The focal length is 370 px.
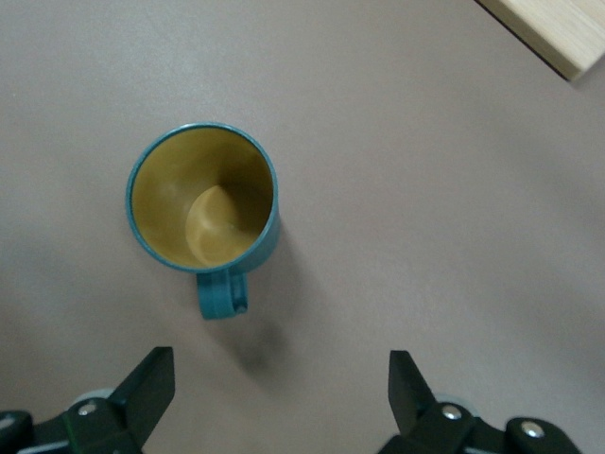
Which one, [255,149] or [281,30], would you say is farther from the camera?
[281,30]

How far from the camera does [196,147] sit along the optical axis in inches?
8.92

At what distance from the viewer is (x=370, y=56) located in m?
0.316

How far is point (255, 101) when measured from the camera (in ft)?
1.003

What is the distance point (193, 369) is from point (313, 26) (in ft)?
0.984

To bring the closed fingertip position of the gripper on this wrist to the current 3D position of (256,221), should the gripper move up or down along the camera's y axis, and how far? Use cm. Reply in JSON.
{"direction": "up", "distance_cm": 6.9}

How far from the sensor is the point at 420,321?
27.9 centimetres

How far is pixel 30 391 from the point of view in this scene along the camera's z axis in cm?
26.2

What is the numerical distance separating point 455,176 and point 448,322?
0.384 ft

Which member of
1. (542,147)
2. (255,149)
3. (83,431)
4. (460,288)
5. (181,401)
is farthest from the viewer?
(542,147)

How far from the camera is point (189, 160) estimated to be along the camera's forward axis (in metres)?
0.237

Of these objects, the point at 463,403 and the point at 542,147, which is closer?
the point at 463,403

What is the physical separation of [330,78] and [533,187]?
193 mm

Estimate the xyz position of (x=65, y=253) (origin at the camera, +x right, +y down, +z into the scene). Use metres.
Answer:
(-0.184, 0.018, 0.279)

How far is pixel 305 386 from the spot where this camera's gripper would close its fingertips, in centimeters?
11.7

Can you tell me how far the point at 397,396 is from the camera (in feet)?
0.445

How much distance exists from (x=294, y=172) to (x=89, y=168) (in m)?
0.164

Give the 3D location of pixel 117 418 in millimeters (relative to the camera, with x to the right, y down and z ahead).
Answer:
(-52, 52, 101)

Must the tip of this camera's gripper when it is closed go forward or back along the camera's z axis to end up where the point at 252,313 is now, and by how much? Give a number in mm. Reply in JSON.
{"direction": "forward", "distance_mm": 113}

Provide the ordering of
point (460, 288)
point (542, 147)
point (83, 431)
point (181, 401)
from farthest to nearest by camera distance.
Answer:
point (542, 147)
point (460, 288)
point (181, 401)
point (83, 431)

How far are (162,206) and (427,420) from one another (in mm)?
198

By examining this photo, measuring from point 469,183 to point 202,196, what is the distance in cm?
21.6

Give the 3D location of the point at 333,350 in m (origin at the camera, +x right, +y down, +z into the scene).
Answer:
(0.021, 0.089, 0.274)

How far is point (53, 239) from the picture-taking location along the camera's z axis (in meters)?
0.280

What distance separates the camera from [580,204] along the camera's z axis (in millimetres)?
299

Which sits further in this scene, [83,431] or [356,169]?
[356,169]

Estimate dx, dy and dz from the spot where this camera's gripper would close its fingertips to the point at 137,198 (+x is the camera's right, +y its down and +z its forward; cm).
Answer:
(-8.2, -8.0, 3.7)
